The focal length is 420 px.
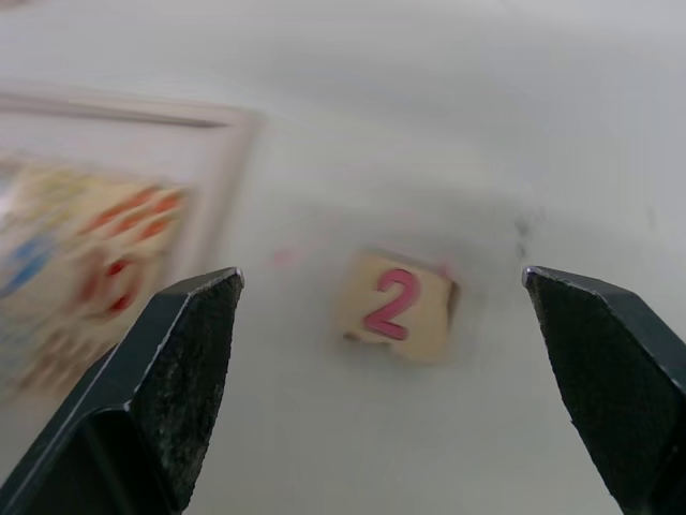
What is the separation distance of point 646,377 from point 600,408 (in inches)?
0.55

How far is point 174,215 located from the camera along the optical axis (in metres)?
0.137

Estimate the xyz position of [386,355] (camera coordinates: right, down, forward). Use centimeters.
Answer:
(1.2, 2.8, 11.7)

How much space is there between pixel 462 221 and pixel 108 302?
111 mm

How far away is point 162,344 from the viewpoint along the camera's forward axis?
6.2cm

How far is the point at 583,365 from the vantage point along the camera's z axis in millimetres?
78

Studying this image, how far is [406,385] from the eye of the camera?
0.371ft

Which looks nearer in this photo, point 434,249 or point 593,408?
point 593,408

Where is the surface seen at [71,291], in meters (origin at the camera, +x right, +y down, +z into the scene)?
(-0.086, 0.011, 0.133)

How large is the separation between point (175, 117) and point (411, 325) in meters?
0.109

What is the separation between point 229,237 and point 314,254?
28mm

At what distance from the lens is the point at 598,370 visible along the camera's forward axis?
73 millimetres

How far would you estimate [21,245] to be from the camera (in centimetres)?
14.0

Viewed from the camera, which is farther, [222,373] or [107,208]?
[107,208]

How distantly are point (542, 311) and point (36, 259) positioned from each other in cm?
15.3

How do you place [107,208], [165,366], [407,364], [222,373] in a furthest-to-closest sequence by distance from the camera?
[107,208], [407,364], [222,373], [165,366]

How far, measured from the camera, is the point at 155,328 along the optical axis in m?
0.065

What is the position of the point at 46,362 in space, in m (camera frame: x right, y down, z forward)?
(-0.091, 0.032, 0.128)

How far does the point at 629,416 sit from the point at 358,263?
76 mm

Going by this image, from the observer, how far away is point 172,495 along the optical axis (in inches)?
2.49

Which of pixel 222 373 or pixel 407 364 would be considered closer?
pixel 222 373

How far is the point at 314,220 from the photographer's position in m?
0.132

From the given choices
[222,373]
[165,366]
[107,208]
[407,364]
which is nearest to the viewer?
[165,366]
